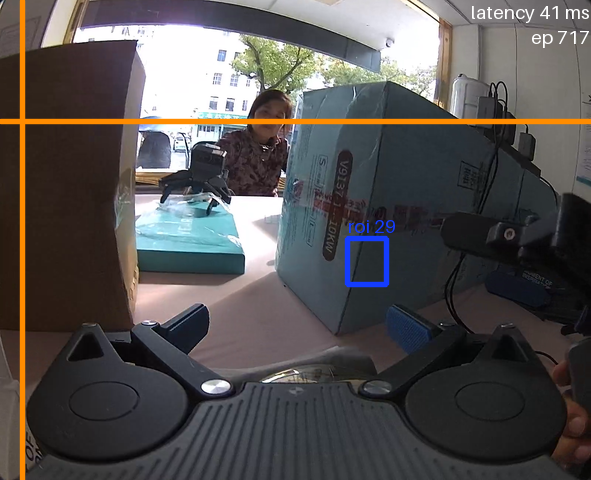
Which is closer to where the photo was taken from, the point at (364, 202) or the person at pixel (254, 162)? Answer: The point at (364, 202).
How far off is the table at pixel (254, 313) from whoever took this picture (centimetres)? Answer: Around 33.0 centimeters.
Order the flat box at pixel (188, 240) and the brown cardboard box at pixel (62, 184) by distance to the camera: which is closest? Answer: The brown cardboard box.
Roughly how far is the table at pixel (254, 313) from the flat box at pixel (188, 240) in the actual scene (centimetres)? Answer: Around 17.8 centimeters.
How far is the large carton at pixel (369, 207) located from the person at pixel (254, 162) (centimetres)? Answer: Around 101.3 centimeters.
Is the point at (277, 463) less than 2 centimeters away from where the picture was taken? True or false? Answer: False.
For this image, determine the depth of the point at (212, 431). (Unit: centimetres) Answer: Around 4.5 centimeters.
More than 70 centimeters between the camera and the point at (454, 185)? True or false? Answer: False.
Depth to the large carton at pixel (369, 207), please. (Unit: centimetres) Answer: Around 26.0 centimeters.
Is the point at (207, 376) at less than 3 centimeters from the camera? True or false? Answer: False.
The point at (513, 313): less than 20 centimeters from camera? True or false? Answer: False.
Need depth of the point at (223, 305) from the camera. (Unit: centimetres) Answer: Around 33.5 centimeters.
